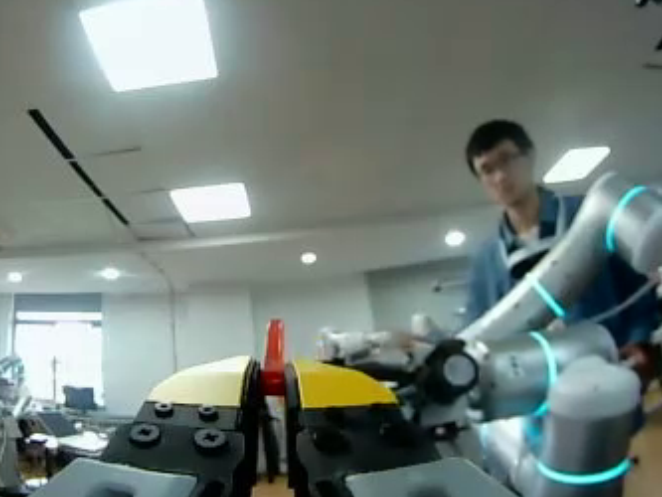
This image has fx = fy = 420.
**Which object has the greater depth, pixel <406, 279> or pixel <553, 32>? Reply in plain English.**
Pixel <406, 279> is the more distant one.

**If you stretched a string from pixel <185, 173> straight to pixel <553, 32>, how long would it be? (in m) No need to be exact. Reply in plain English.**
About 2.7 metres.

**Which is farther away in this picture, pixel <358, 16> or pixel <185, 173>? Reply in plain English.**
Pixel <185, 173> is farther.

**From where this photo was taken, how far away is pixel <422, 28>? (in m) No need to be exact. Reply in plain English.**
2.0 metres.

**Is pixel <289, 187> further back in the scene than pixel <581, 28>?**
yes

